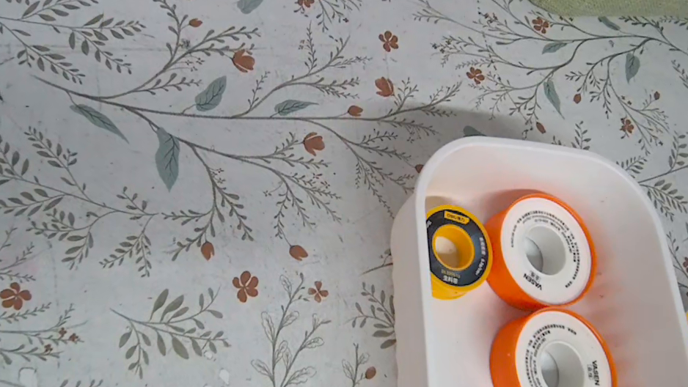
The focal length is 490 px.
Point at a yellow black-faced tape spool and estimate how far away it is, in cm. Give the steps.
Position in the image: (459, 248)
Edge pixels: (455, 207), (463, 294)
Apparent size = sqrt((463 - 455)^2 + (294 - 207)^2) = 87 px
Real size: about 5.3 cm
Depth = focal length * real size / apparent size = 490 * 5.3 / 87 = 29.9 cm
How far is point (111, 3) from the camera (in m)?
0.332
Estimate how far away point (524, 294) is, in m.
0.309
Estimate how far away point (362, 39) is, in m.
0.368
